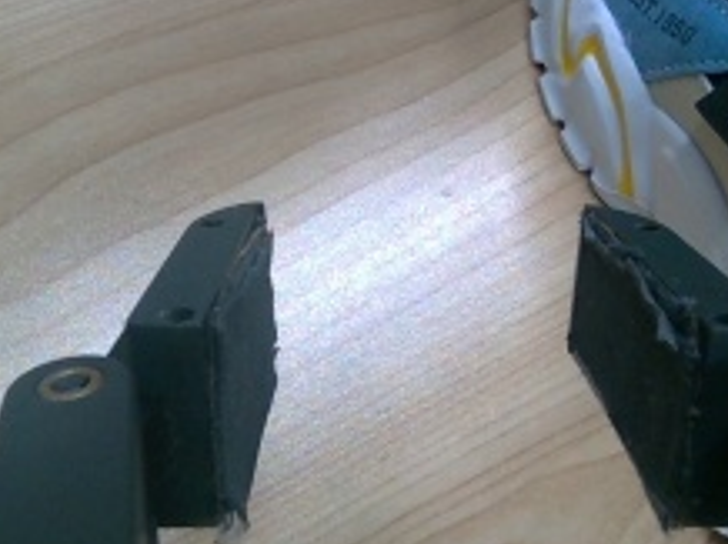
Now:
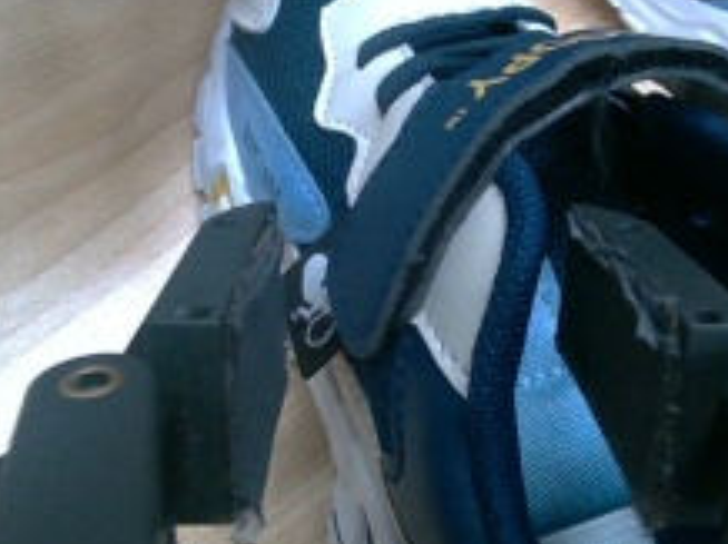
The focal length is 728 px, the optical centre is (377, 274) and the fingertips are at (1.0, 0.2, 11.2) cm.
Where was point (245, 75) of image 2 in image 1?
out of view
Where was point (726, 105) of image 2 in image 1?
out of view
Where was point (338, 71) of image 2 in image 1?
out of view
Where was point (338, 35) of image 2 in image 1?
out of view
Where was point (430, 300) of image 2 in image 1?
out of view
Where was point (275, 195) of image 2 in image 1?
[687, 34]
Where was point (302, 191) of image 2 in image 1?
out of view
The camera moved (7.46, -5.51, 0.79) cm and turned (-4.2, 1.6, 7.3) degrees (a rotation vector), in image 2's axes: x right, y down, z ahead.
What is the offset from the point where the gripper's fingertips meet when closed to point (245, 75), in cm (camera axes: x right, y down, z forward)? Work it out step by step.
Same point in image 1: out of view, so can't triangulate
Depth by eye ≈ 15.9 cm
Right of the camera = (x − centre x) × depth ÷ focal length = (245 − 377) × 15.9 ÷ 728 = -2.9 cm
Down from the camera = (y − centre y) × depth ÷ focal length = (75 − 274) × 15.9 ÷ 728 = -4.3 cm
From the fingertips = (right, down, depth) − fingertips = (-2.9, -4.3, 15.9) − (1.0, 0.2, 11.2) = (-3.9, -4.5, 4.7) cm
Between the fingers? no
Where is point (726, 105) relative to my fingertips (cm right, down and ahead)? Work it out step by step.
Same point in image 1: out of view, so can't triangulate
Depth by eye ≈ 11.7 cm
Right of the camera = (x − centre x) × depth ÷ focal length = (726 − 377) × 11.7 ÷ 728 = 5.6 cm
Down from the camera = (y − centre y) × depth ÷ focal length = (105 − 274) × 11.7 ÷ 728 = -2.7 cm
From the fingertips = (right, down, depth) − fingertips = (5.6, -2.7, 11.7) − (1.0, 0.2, 11.2) = (4.6, -2.9, 0.5) cm
Between the fingers? no
